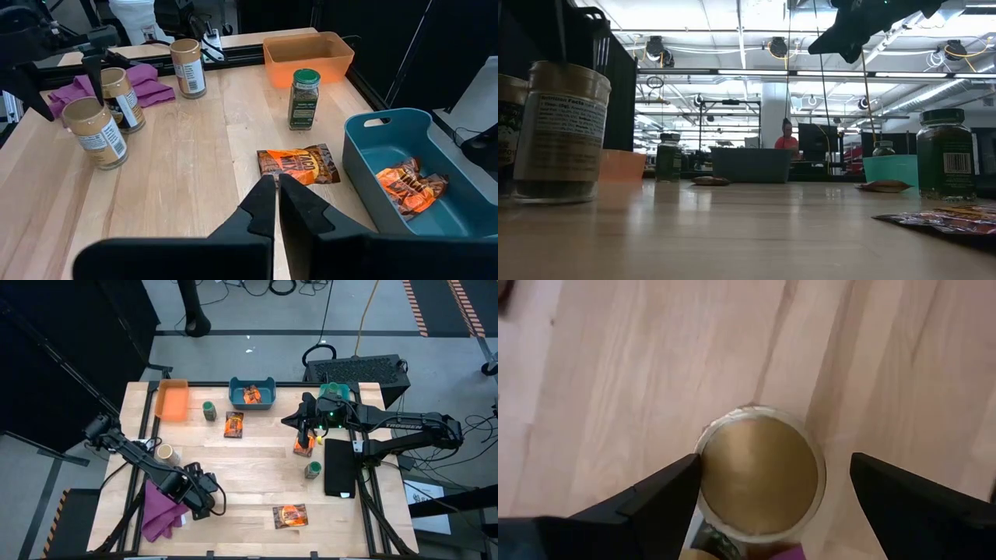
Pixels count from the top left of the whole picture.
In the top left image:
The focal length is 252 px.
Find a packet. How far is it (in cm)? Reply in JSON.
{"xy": [408, 186], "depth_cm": 36.5}
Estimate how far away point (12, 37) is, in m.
0.24
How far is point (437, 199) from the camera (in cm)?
36.1
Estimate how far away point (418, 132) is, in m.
0.40
